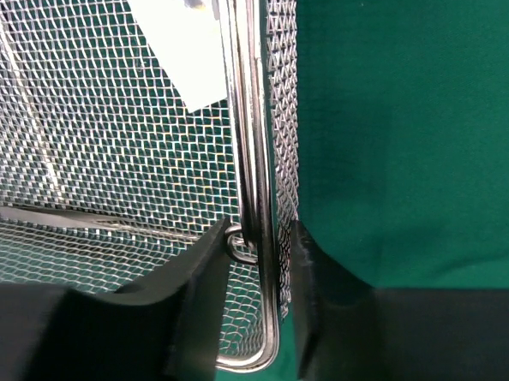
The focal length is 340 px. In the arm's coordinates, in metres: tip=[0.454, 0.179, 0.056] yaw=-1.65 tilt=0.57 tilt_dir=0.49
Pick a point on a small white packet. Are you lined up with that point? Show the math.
Small white packet: at (176, 14)
Where the gripper would land: (260, 228)
Gap right in the picture ≈ -0.048 m
Gap up in the picture ≈ 0.087 m
Picture right, in the arm's axes = (cos(yaw), sin(yaw)) = (cos(-1.65), sin(-1.65)) = (-0.079, -0.997)
Picture up, in the arm's axes = (-sin(yaw), cos(yaw)) = (0.997, -0.079)
Move = gap right * picture right + gap up * picture up = -0.048 * (-0.079, -0.997) + 0.087 * (0.997, -0.079) = (0.091, 0.041) m
New position = tip + move = (0.454, 0.179) + (0.091, 0.041) = (0.545, 0.220) m
Length of the move = sqrt(0.091^2 + 0.041^2) = 0.100 m
Lined up (within 0.02 m)? 0.100 >= 0.02, so no
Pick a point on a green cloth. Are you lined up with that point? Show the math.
Green cloth: at (423, 74)
Where the gripper would land: (260, 228)
Gap right in the picture ≈ 0.059 m
Gap up in the picture ≈ 0.065 m
Picture right, in the arm's axes = (cos(yaw), sin(yaw)) = (cos(-1.65), sin(-1.65)) = (-0.079, -0.997)
Picture up, in the arm's axes = (-sin(yaw), cos(yaw)) = (0.997, -0.079)
Move = gap right * picture right + gap up * picture up = 0.059 * (-0.079, -0.997) + 0.065 * (0.997, -0.079) = (0.060, -0.064) m
New position = tip + move = (0.454, 0.179) + (0.060, -0.064) = (0.514, 0.115) m
Length of the move = sqrt(0.060^2 + (-0.064)^2) = 0.088 m
Lined up (within 0.02 m)? 0.088 >= 0.02, so no
